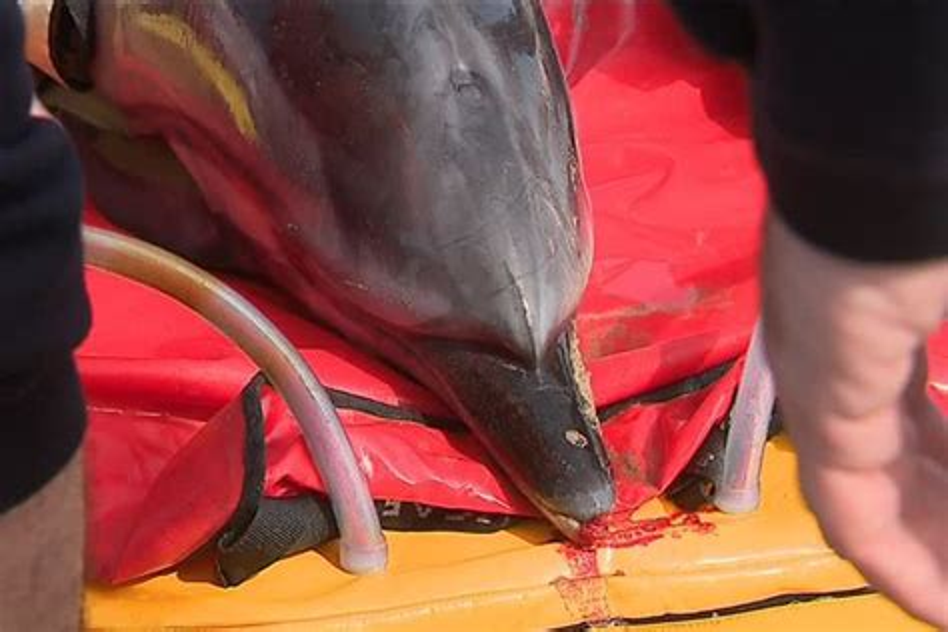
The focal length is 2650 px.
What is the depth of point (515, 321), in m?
1.499
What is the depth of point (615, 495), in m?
1.472
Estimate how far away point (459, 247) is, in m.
1.500
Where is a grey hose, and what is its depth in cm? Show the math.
Location: (275, 367)
Edges: (87, 227), (387, 563)
Apparent size = √((387 − 87)² + (563 − 227)²) = 450 px
Actual size ≈ 24.0 cm
Distance = focal length × actual size / apparent size = 2650 × 24.0 / 450 = 141.3 cm
